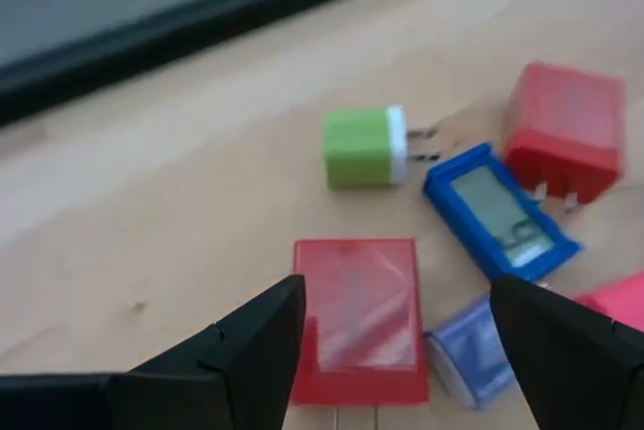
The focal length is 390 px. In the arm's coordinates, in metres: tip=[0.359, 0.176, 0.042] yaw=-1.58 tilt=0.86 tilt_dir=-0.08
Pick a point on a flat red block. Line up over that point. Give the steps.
Flat red block: at (358, 317)
Where the gripper would land: (386, 309)
Error right in the picture ~ -0.009 m
Error up in the picture ~ -0.003 m
Picture right, in the arm's axes = (cos(yaw), sin(yaw)) = (cos(-1.58), sin(-1.58)) = (-0.009, -1.000)
Picture up, in the arm's axes = (-sin(yaw), cos(yaw)) = (1.000, -0.009)
Move = error right * picture right + error up * picture up = -0.009 * (-0.009, -1.000) + (-0.003) * (1.000, -0.009) = (-0.003, 0.009) m
Goal = tip + move = (0.359, 0.176) + (-0.003, 0.009) = (0.356, 0.185) m
Length of the move = sqrt((-0.003)**2 + 0.009**2) = 0.009 m
Lined up before the move (within 0.02 m)? 0.009 < 0.02, so yes
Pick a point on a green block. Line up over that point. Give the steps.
Green block: at (364, 151)
Where the gripper would land: (386, 309)
Error right in the picture ~ -0.007 m
Error up in the picture ~ 0.066 m
Picture right, in the arm's axes = (cos(yaw), sin(yaw)) = (cos(-1.58), sin(-1.58)) = (-0.009, -1.000)
Picture up, in the arm's axes = (-sin(yaw), cos(yaw)) = (1.000, -0.009)
Move = error right * picture right + error up * picture up = -0.007 * (-0.009, -1.000) + 0.066 * (1.000, -0.009) = (0.066, 0.006) m
Goal = tip + move = (0.359, 0.176) + (0.066, 0.006) = (0.425, 0.182) m
Length of the move = sqrt(0.066**2 + 0.006**2) = 0.066 m
Lined up before the move (within 0.02 m)? 0.066 >= 0.02, so no
